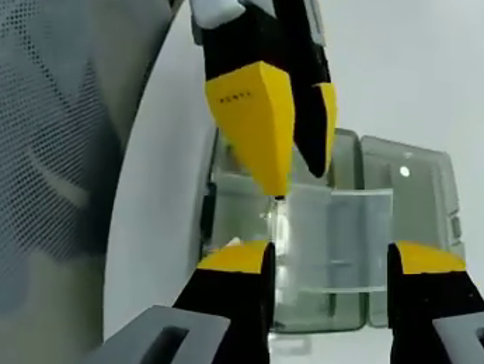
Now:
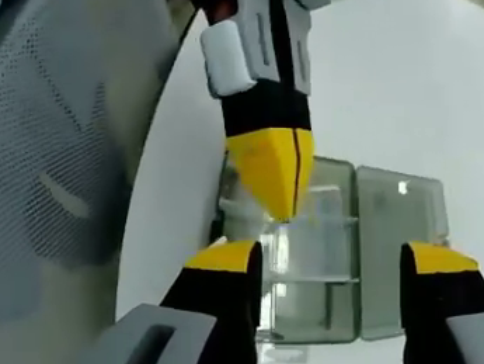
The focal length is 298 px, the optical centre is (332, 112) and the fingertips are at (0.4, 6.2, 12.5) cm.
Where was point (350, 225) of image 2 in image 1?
[354, 200]
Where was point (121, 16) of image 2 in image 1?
out of view
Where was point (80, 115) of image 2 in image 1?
[68, 93]
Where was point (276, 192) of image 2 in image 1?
[272, 150]
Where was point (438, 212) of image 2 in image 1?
[447, 187]
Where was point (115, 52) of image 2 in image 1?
[104, 27]
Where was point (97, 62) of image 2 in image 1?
[85, 35]
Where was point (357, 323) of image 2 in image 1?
[363, 309]
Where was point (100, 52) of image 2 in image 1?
[88, 27]
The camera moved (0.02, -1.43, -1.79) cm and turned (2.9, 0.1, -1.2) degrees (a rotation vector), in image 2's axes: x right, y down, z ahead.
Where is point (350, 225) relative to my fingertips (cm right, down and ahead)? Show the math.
Match in image 1: (354, 200)
Lens distortion: small
Without the rotation = (354, 200) rotated by (-2.9, -0.1, 1.2) degrees = (352, 217)
Disparity in y = 217 - 225 = -8 px, too small to triangulate
Estimated depth ≈ 24.7 cm
Right of the camera ≈ 1.5 cm
Down from the camera ≈ 9.9 cm
From the fingertips = (right, down, depth) - fingertips = (1.5, 9.9, 24.7) - (0.4, 6.2, 12.5) = (1.1, 3.7, 12.2) cm
Between the fingers? no
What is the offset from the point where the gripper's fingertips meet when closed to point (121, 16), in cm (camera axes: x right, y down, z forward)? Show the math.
Match in image 1: out of view, so can't triangulate
Estimated depth ≈ 21.6 cm
Right of the camera ≈ -19.8 cm
Down from the camera ≈ -9.0 cm
From the fingertips = (right, down, depth) - fingertips = (-19.8, -9.0, 21.6) - (0.4, 6.2, 12.5) = (-20.2, -15.2, 9.1) cm
Between the fingers? no
